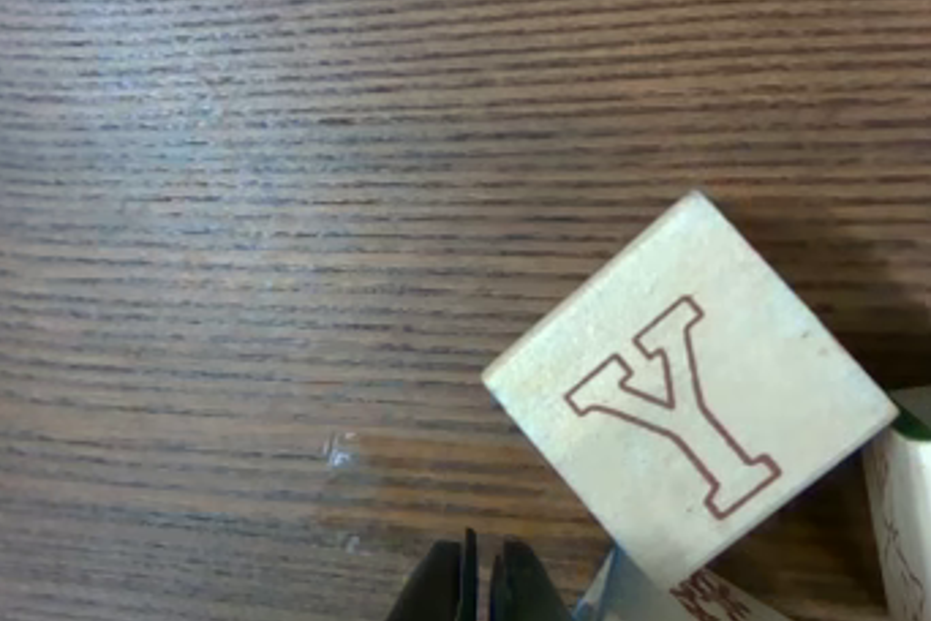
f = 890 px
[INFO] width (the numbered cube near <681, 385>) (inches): 1.2
